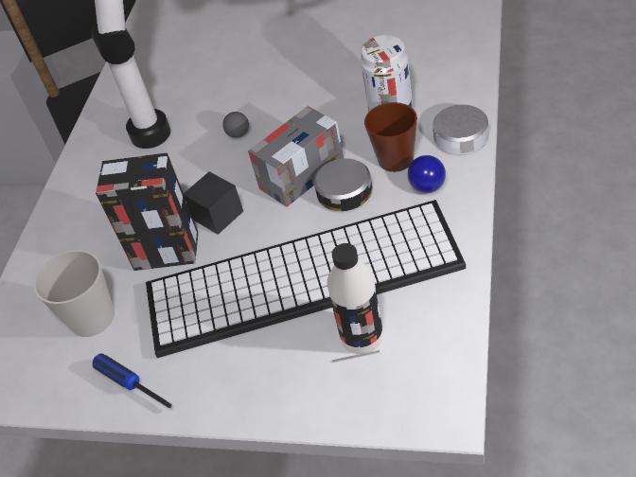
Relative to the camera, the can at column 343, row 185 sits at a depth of 1.31 m.
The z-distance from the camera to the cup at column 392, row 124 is 1.37 m.
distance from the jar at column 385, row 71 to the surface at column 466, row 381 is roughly 0.49 m
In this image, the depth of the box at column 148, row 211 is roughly 1.22 m.
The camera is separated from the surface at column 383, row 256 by 1.24 m.
